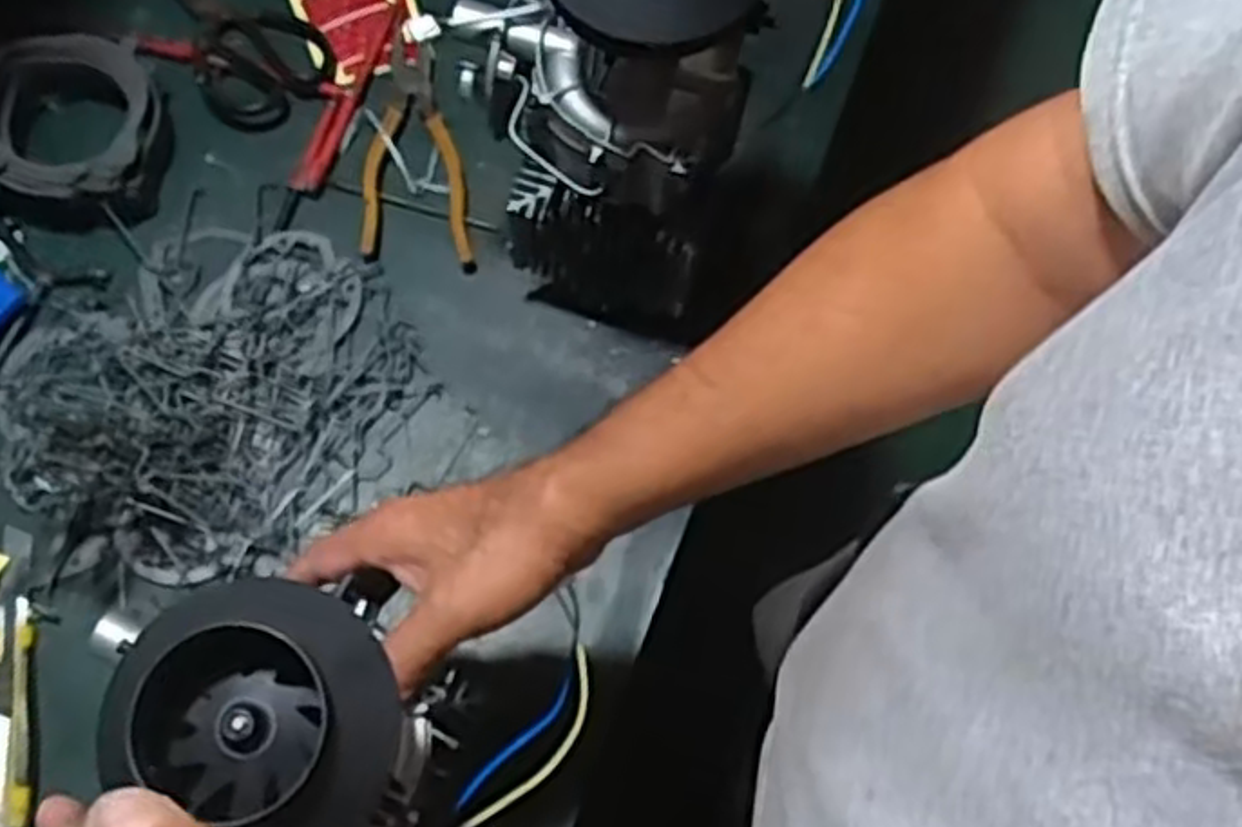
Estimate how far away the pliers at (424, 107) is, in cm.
84.2
